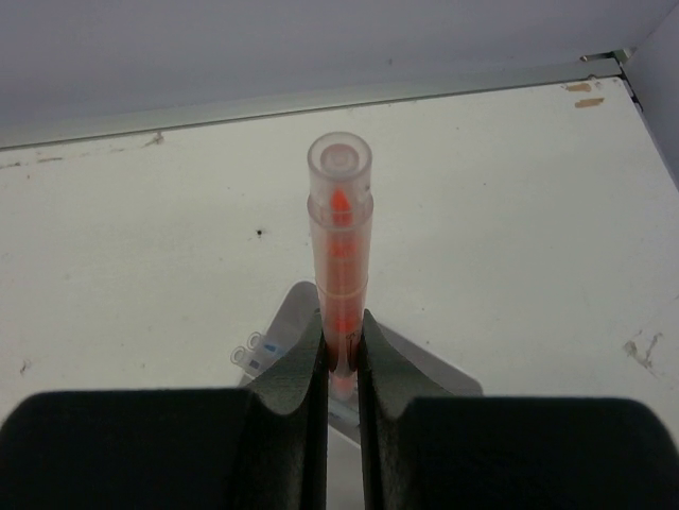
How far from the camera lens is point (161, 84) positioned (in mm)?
354

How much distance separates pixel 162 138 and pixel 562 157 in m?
0.353

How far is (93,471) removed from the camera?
0.030m

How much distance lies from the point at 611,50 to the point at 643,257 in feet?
0.773

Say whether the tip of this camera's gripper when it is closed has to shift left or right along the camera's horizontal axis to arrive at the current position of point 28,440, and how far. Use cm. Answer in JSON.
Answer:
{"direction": "left", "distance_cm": 2.3}

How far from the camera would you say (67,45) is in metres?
0.304

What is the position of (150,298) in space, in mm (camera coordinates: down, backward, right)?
(27, -308, -147)

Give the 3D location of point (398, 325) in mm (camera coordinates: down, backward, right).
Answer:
(48, -313, 38)

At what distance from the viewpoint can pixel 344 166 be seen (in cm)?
7.6

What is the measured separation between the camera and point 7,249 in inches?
12.33

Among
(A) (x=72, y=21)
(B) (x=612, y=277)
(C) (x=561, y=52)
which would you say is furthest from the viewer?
(C) (x=561, y=52)

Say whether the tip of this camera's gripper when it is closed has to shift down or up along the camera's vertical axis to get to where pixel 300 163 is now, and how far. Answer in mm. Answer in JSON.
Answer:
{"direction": "up", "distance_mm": 101}

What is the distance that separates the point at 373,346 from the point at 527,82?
40.8 centimetres

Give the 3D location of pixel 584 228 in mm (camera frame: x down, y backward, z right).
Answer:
(-28, -351, 200)

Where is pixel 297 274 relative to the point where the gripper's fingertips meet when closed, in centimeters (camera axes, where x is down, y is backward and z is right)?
(-0.8, -17.2, -3.7)

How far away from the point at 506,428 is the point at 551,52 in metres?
0.482

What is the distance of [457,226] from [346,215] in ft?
0.907

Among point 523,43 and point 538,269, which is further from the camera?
point 523,43

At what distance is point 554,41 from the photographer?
401mm

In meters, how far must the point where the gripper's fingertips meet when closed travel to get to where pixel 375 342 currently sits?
0.040

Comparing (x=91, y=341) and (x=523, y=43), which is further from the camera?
(x=523, y=43)

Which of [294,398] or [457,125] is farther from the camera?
[457,125]

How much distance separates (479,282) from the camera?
329mm

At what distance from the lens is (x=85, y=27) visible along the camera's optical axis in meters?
0.294

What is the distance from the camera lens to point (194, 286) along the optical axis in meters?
0.313

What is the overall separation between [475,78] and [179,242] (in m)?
0.318

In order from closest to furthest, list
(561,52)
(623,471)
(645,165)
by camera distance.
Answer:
(623,471), (645,165), (561,52)
